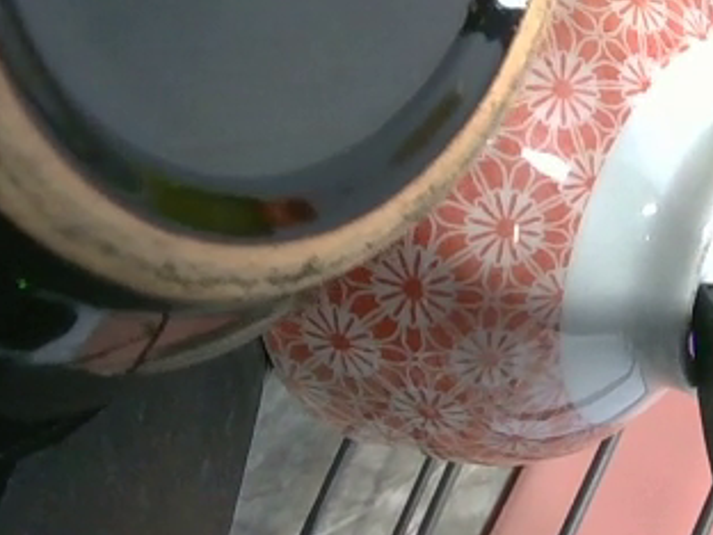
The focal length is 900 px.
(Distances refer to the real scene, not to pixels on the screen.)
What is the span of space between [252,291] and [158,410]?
4.7cm

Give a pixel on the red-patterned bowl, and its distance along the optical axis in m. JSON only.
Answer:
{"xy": [515, 241], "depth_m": 0.125}

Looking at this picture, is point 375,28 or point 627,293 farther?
point 627,293

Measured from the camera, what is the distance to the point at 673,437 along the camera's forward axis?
260 millimetres

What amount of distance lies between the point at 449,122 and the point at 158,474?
0.197ft

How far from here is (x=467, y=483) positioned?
27.1cm

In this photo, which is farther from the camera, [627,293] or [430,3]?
[627,293]

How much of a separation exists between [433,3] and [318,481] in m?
0.17

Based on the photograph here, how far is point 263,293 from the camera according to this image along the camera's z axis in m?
0.07

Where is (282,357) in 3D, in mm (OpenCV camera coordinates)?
(-11, 14, 146)

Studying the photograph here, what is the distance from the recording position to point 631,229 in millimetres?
126

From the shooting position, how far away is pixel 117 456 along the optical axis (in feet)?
0.32

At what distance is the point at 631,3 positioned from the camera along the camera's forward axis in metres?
0.12

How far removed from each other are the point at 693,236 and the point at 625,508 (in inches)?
6.23

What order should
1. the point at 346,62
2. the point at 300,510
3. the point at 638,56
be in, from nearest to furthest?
1. the point at 346,62
2. the point at 638,56
3. the point at 300,510

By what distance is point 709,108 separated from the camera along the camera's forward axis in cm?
12.7

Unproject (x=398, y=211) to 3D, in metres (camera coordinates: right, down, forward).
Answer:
(0.003, -0.004, 0.070)

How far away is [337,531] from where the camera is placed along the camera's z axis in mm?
232
